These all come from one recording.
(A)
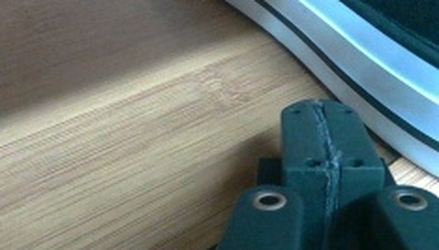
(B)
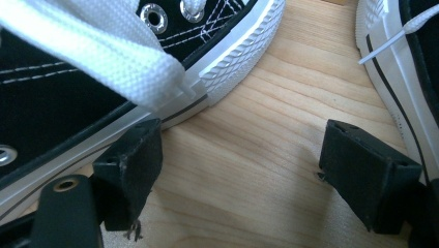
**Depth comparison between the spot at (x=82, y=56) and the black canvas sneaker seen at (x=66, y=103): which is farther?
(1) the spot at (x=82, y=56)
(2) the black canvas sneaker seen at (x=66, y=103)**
(2)

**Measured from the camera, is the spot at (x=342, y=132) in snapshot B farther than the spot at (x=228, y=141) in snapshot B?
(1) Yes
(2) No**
(2)

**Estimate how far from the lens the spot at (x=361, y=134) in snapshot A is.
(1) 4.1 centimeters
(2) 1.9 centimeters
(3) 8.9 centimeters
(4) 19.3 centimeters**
(3)

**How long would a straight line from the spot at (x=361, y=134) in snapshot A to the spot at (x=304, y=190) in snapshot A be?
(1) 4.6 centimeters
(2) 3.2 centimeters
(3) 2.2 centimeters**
(3)

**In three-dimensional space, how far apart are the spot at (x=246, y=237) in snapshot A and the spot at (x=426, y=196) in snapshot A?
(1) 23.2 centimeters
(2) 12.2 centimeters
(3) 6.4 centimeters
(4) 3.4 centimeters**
(4)

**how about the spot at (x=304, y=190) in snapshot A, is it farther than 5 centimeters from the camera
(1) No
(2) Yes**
(2)

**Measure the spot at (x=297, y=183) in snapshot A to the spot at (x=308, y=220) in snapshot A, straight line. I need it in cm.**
0.8 centimeters

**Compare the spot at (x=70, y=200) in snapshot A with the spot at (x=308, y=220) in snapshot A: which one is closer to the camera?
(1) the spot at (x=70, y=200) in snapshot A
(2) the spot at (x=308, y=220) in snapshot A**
(2)

